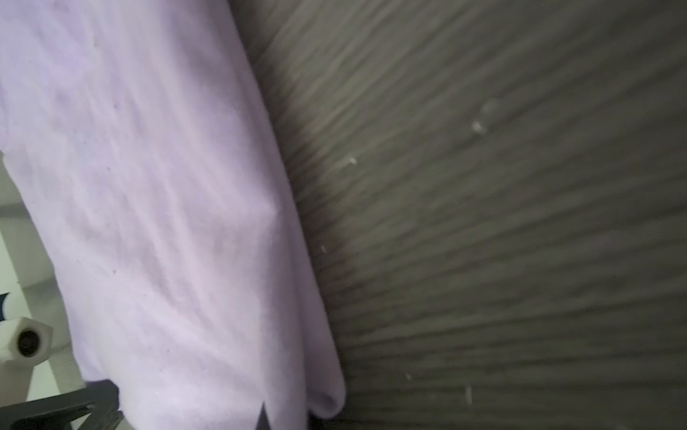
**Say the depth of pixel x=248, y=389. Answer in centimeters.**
9.1 centimeters

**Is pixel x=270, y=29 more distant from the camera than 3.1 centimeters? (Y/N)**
Y

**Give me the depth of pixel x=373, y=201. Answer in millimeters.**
65 millimeters

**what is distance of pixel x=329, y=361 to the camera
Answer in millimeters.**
81 millimeters

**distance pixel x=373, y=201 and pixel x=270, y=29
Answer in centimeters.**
3.9 centimeters

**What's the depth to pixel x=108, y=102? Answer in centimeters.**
8.3 centimeters

